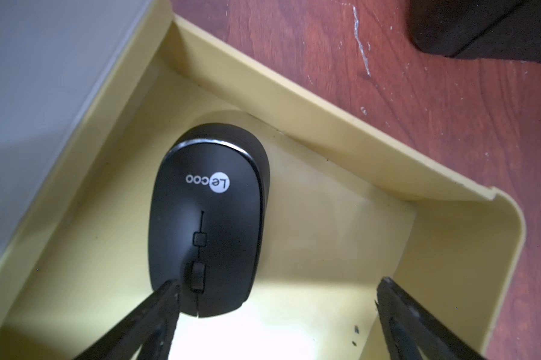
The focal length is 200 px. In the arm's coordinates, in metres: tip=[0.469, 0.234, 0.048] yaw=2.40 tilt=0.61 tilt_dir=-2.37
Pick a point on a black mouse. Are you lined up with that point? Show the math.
Black mouse: pixel (209, 218)
Spot straight below the gripper: (279, 270)
Offset right in the image ≈ -0.034 m
Offset up in the image ≈ 0.033 m
Image right, in the arm's axes = (cos(yaw), sin(yaw)) = (cos(2.40), sin(2.40)) = (-0.737, 0.675)
Image up, in the arm's axes = (-sin(yaw), cos(yaw)) = (-0.675, -0.737)
Move = offset right × image right + offset up × image up = -0.034 × (-0.737, 0.675) + 0.033 × (-0.675, -0.737) = (0.003, -0.047) m
Goal = tip + move = (0.469, 0.234) + (0.003, -0.047) = (0.472, 0.187) m
Distance to move = √(0.003² + (-0.047)²) = 0.047 m
Lined up (within 0.02 m)? 0.047 ≥ 0.02, so no
